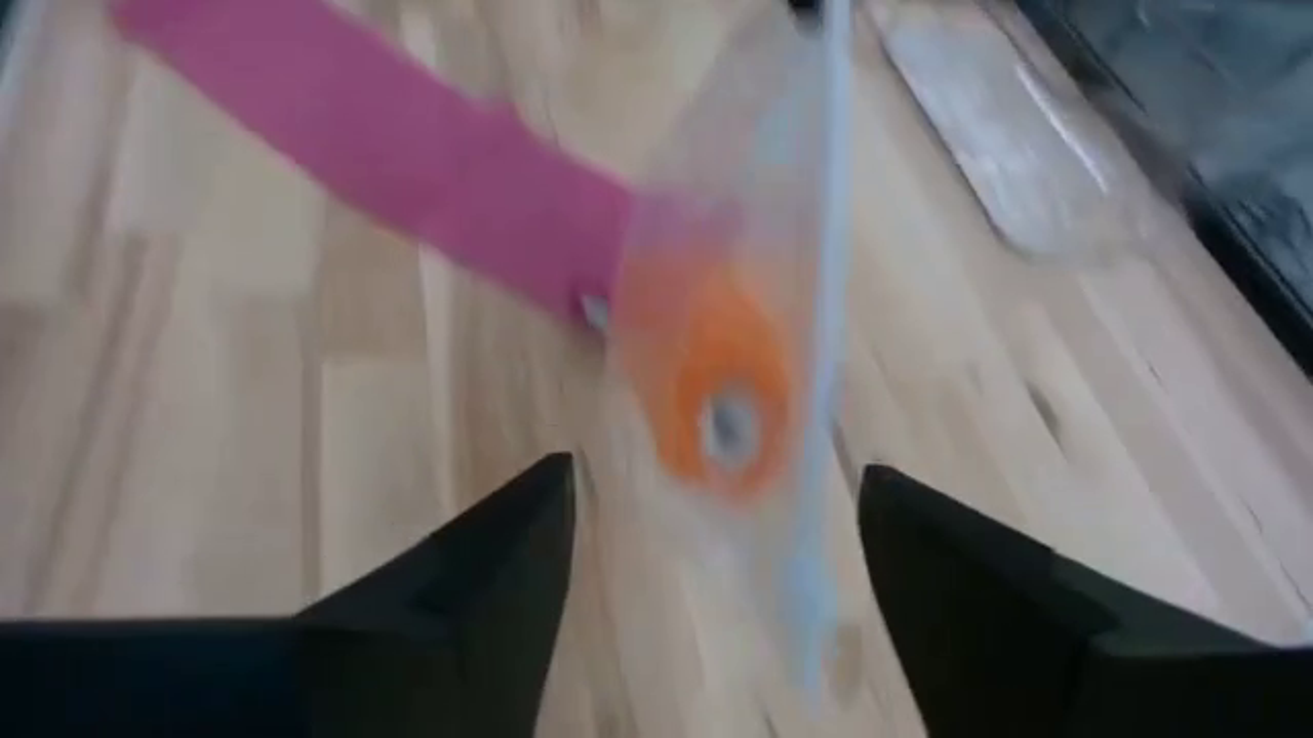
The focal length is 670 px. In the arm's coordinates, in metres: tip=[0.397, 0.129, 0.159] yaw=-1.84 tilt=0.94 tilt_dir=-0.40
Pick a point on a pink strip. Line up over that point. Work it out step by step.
Pink strip: at (390, 142)
Going straight down, the gripper lands at: (612, 656)
Error right in the image ~ -0.129 m
Error up in the image ~ 0.245 m
Image right, in the arm's axes = (cos(yaw), sin(yaw)) = (cos(-1.84), sin(-1.84)) = (-0.266, -0.964)
Image up, in the arm's axes = (-sin(yaw), cos(yaw)) = (0.964, -0.266)
Move = error right * image right + error up * image up = -0.129 * (-0.266, -0.964) + 0.245 * (0.964, -0.266) = (0.270, 0.059) m
Target = tip + move = (0.397, 0.129) + (0.270, 0.059) = (0.667, 0.188) m
Length of the move = sqrt(0.270**2 + 0.059**2) = 0.276 m
Already lined up (within 0.02 m)? 0.276 >= 0.02, so no
